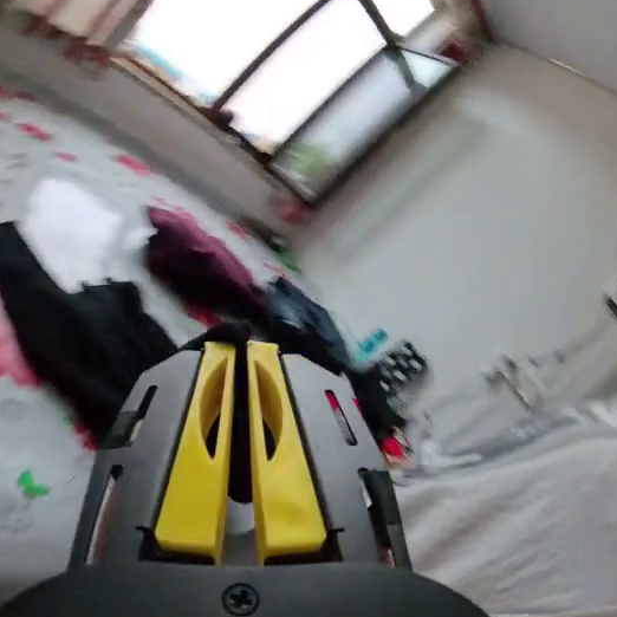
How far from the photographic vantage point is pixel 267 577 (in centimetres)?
4.5

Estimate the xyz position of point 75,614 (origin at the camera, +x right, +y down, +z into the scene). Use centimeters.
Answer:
(-3.6, 5.0, 3.0)

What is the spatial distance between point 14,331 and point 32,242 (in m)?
0.29

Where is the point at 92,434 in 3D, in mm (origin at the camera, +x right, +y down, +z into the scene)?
(-305, 177, 386)

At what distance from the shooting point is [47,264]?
56.0cm

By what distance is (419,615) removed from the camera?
0.135ft

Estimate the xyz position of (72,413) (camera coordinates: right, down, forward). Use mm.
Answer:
(-339, 148, 386)

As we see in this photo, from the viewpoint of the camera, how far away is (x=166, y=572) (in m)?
0.04

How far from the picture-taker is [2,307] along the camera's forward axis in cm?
39.9

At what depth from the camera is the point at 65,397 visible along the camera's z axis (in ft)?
1.29

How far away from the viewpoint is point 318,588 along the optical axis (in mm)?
44

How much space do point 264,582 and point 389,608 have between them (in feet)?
0.07

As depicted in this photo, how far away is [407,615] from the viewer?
0.134 feet

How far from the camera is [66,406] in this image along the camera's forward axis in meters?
0.39
